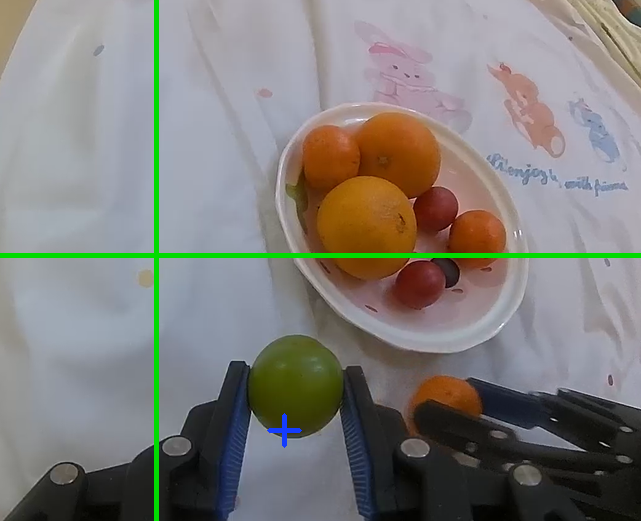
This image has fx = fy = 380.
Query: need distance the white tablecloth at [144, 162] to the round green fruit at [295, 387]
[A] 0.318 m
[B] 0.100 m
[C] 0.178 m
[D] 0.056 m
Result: [C]
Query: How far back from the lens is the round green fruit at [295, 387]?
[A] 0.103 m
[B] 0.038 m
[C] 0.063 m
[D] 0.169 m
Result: [A]
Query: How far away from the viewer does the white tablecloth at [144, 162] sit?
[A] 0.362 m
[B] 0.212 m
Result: [B]
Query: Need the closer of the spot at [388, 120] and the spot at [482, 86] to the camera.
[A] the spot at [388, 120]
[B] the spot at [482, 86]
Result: [A]
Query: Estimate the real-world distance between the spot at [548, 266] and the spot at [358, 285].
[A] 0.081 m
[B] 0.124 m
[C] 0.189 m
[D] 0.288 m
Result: [C]
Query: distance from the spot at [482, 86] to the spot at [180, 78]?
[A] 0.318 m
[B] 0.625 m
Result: [A]
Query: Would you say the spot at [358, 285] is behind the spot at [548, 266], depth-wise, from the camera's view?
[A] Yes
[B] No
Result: [B]
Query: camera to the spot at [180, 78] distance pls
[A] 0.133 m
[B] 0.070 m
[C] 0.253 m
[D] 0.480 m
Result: [C]
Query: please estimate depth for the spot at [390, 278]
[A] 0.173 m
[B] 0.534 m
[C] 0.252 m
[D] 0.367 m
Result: [C]
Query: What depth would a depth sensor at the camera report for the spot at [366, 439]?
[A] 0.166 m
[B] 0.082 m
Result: [B]
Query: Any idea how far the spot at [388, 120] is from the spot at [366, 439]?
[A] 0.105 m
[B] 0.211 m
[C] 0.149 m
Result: [B]
